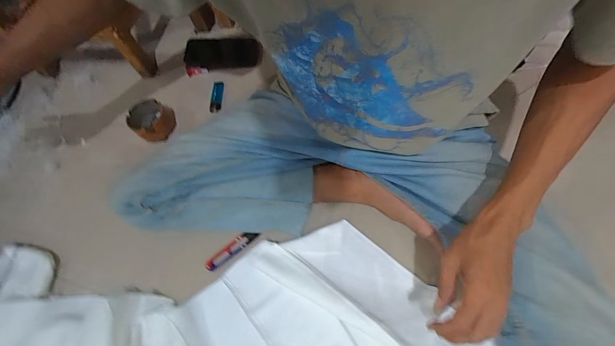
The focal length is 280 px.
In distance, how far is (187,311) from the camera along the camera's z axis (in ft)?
1.525

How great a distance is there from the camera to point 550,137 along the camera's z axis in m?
0.300

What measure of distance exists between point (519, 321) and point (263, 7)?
18.78 inches

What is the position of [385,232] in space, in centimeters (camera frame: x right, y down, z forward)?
(13.5, 10.3, 48.9)

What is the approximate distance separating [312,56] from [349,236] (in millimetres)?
290

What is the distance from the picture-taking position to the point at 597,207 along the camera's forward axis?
1.803 feet

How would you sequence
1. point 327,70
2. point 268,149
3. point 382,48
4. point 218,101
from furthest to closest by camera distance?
point 218,101
point 268,149
point 327,70
point 382,48

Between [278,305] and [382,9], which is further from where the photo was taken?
[278,305]

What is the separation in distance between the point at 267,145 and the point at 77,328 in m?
0.441

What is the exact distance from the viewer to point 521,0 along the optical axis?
0.198m

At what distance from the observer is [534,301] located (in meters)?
0.338

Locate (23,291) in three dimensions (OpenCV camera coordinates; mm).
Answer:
(-531, 221, 532)

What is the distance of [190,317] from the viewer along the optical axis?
1.513 ft

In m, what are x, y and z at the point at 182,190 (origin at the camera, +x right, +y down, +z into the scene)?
(-0.200, 0.028, 0.453)

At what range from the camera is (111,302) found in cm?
45.5

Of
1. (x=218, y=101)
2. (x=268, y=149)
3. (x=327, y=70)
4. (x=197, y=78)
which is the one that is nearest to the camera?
(x=327, y=70)

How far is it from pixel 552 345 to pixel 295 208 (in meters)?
0.360

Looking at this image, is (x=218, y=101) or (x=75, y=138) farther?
(x=75, y=138)

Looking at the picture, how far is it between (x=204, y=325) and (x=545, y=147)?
20.62 inches

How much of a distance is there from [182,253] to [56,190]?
388mm

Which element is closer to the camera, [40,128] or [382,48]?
[382,48]

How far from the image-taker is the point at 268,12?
32.3 cm

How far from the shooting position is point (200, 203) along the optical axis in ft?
1.529
